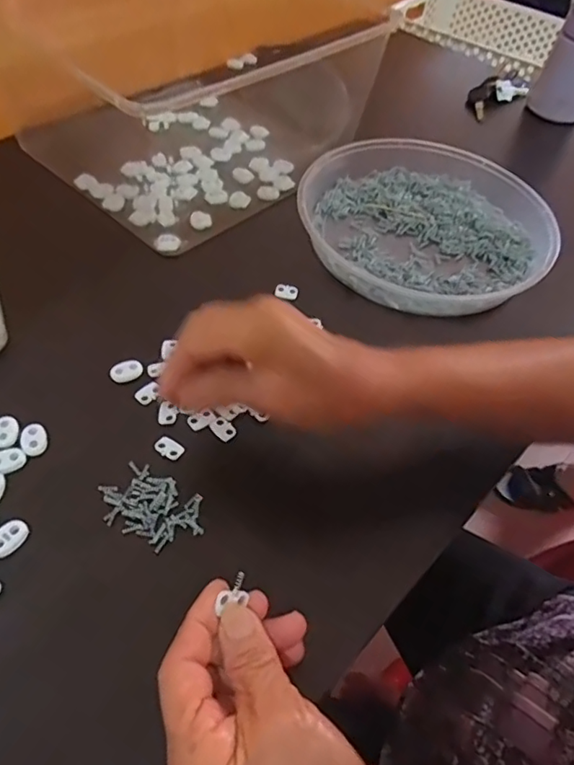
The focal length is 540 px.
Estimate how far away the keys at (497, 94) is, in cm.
70.2
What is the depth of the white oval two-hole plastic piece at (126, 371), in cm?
39.0
